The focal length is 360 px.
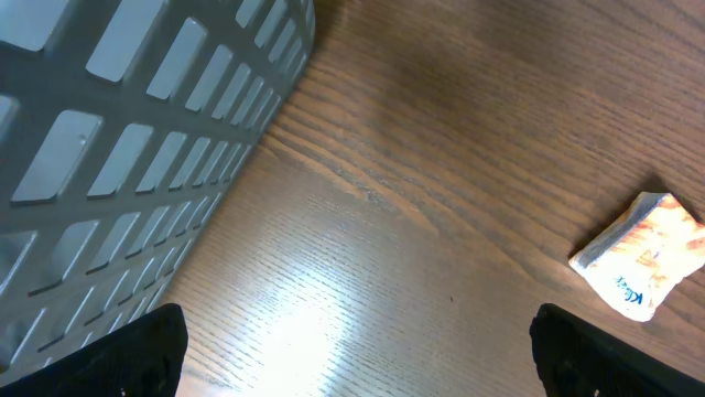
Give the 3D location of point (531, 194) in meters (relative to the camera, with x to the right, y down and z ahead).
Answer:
(0.131, -0.004, 0.265)

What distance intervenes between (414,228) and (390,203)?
0.027 m

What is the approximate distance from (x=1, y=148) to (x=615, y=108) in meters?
0.326

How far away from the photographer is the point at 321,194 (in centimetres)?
28.0

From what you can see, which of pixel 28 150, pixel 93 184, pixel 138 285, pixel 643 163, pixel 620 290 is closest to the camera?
pixel 28 150

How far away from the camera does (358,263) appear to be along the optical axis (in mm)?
278

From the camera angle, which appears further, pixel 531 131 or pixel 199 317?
pixel 199 317

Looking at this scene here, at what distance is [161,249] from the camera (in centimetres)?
19.9

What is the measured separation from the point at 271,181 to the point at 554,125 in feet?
0.715

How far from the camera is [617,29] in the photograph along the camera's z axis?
0.840 feet

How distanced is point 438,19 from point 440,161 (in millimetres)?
107

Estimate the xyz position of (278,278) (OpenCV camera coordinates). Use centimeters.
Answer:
(-6.1, 6.3, 28.5)

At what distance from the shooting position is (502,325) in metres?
0.270

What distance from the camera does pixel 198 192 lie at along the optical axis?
0.196 m

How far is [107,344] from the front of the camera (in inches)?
2.82

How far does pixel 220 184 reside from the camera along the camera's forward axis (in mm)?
230

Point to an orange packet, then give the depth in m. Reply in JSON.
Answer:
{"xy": [642, 256], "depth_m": 0.231}

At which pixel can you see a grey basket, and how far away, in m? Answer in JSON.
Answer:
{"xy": [132, 132], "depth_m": 0.110}

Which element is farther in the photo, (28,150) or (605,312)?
(605,312)
